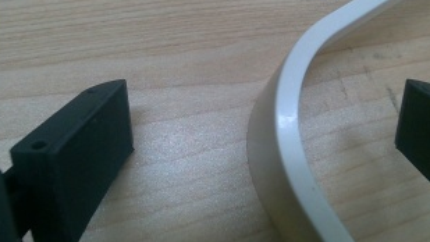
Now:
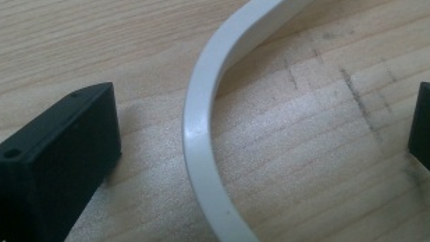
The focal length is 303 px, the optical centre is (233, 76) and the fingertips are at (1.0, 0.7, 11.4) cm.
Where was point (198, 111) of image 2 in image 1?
[291, 97]
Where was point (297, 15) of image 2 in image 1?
[350, 33]
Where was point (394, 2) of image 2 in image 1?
out of view
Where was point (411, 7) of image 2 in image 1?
out of view
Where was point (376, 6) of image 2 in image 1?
[422, 36]
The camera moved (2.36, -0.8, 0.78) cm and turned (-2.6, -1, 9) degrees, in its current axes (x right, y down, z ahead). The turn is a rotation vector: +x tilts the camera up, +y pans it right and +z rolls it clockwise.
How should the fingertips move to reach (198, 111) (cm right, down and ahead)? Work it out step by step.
Same point in image 1: (291, 97)
Lens distortion: small
With the camera's turn undone = (291, 97) rotated by (2.6, 1, -9) degrees = (298, 74)
Disparity in x = 298 − 198 = 100 px
Pixels from centre = 298 − 233 = 65 px
Depth = (focal length × move right − pixels from centre × move ahead) ÷ disparity = (303 × 2.36 − 65 × 0.78) ÷ 100 = (715.08 − 50.7) ÷ 100 = 664.38 ÷ 100 = 6.6 cm
Right of the camera = (x − centre x) × depth ÷ focal length = (198 − 233) × 6.6 ÷ 303 = -0.8 cm
Down from the camera = (y − centre y) × depth ÷ focal length = (111 − 76) × 6.6 ÷ 303 = 0.8 cm
Offset = (right, down, depth) − fingertips = (-0.8, 0.8, 6.6) − (1.0, 0.7, 11.4) = (-1.8, 0.1, -4.8) cm
Would the fingertips close on that exact spot? maybe
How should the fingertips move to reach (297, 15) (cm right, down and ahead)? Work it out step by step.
Same point in image 1: (350, 33)
Lens distortion: small
With the camera's turn undone = (350, 33) rotated by (2.6, 1, -9) degrees = (348, 0)
Disparity in x = 348 − 297 = 51 px
Pixels from centre = 348 − 233 = 115 px
Depth = (focal length × move right − pixels from centre × move ahead) ÷ disparity = (303 × 2.36 − 115 × 0.78) ÷ 51 = (715.08 − 89.7) ÷ 51 = 625.38 ÷ 51 = 12.3 cm
Right of the camera = (x − centre x) × depth ÷ focal length = (297 − 233) × 12.3 ÷ 303 = 2.6 cm
Down from the camera = (y − centre y) × depth ÷ focal length = (15 − 76) × 12.3 ÷ 303 = -2.5 cm
Offset = (right, down, depth) − fingertips = (2.6, -2.5, 12.3) − (1.0, 0.7, 11.4) = (1.6, -3.2, 0.9) cm
Would the fingertips close on that exact spot? no
